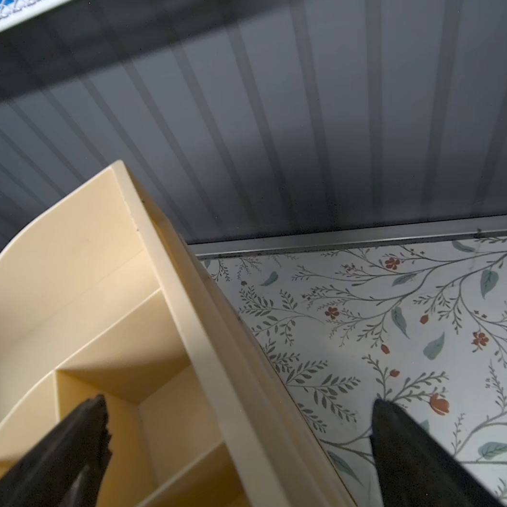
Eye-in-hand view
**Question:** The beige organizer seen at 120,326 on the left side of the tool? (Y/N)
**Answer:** Y.

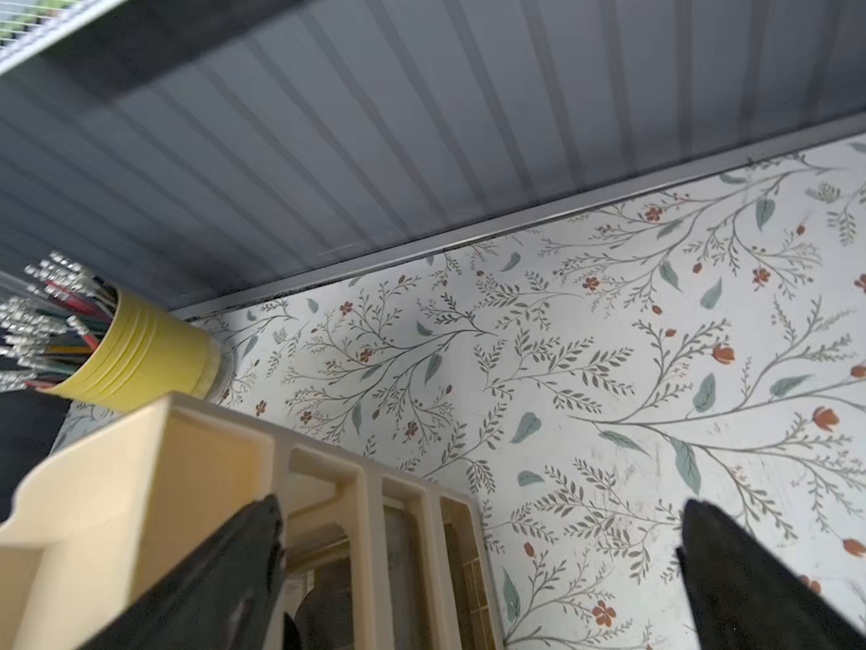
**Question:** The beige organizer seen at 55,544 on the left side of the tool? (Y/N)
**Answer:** Y.

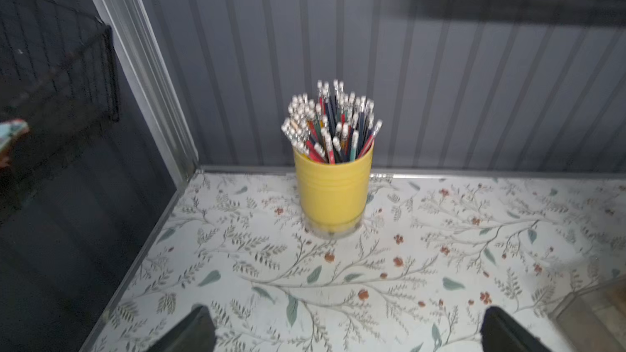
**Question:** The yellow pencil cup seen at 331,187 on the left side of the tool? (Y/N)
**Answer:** Y.

